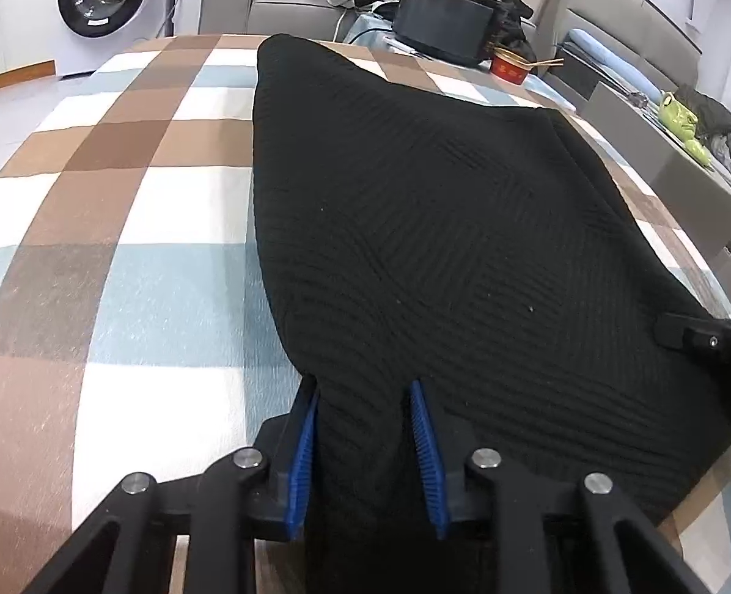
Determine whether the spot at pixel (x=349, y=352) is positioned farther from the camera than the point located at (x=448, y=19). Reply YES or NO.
NO
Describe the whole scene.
A piece of black ribbed fabric lies on a table covered with a brown, white and blue checked cloth, with gripper jaws on either side of part of it. Farther back are a red container with sticks resting on it, a large dark object and grey seating. A white front-loading machine with a round door stands at the top left.
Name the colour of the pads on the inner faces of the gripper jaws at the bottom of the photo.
Blue
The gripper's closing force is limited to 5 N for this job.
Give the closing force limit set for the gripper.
5 N
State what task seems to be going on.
A gripper seems to be handling or folding a black piece of fabric on a table.
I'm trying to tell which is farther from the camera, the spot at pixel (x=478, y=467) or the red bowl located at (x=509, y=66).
the red bowl located at (x=509, y=66)
